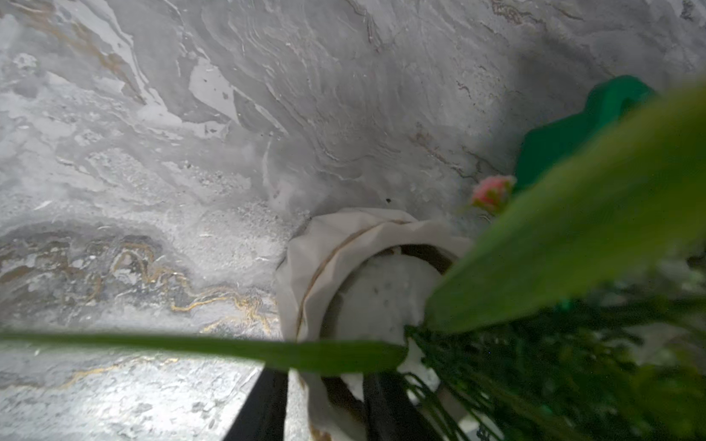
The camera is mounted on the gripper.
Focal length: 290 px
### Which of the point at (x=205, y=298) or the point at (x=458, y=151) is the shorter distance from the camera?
The point at (x=205, y=298) is in front.

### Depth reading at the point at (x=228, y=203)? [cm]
It's 15.8cm away.

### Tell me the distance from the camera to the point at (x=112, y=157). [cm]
Maybe 13.7cm.

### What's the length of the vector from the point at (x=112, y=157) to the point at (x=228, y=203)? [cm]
Roughly 6.1cm in a straight line.

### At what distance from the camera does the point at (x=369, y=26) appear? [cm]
It's roughly 18.4cm from the lens.

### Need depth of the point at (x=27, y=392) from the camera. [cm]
It's about 12.9cm away.

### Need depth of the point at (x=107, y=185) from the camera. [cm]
Estimated at 13.7cm.

